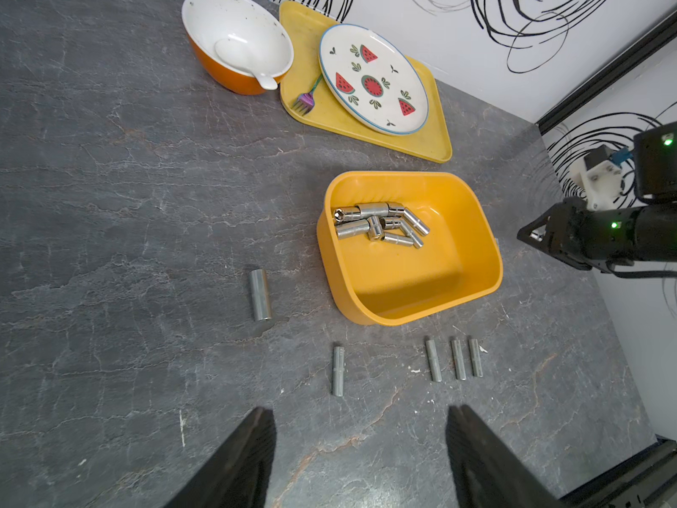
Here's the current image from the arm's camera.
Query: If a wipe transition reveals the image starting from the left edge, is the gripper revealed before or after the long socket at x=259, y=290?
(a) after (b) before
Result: a
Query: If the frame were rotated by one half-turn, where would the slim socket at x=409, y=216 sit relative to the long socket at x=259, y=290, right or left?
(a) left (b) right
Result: a
